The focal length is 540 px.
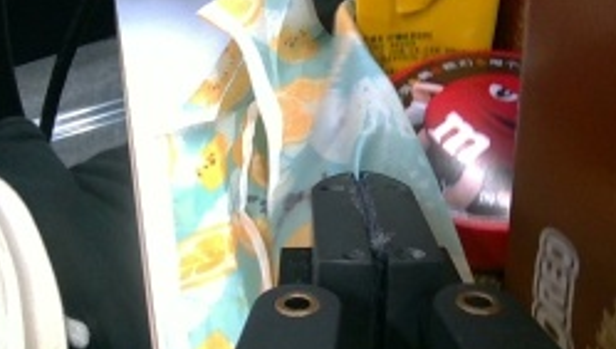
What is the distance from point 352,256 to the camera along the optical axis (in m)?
0.081

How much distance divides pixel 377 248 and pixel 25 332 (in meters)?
0.168

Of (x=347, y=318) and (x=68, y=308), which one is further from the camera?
(x=68, y=308)

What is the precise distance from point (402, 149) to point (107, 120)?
1.305 meters

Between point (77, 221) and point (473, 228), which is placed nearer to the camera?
point (473, 228)

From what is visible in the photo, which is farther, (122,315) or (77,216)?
(77,216)

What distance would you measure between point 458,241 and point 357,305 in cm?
2.6

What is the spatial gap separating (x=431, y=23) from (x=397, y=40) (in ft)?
0.036

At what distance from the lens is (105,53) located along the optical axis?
148.6 centimetres

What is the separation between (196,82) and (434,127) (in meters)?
0.178

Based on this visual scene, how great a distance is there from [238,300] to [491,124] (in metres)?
0.102

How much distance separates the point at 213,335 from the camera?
0.580ft

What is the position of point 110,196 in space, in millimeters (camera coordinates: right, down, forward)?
(-115, 13, 317)

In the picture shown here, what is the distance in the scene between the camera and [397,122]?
109 mm

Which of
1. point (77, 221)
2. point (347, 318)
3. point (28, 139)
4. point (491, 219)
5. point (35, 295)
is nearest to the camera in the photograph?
point (347, 318)

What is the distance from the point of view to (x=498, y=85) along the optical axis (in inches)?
5.42

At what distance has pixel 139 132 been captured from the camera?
0.855 ft

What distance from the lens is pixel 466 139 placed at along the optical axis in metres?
0.127

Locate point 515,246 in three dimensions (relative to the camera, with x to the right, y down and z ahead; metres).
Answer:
(0.037, 0.013, 0.094)

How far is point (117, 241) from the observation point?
27.1cm

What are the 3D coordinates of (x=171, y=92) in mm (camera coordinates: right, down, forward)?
(-69, -41, 279)

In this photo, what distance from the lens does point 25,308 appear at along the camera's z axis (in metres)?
0.204

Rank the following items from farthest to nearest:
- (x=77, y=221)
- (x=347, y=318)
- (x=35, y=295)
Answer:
(x=77, y=221)
(x=35, y=295)
(x=347, y=318)
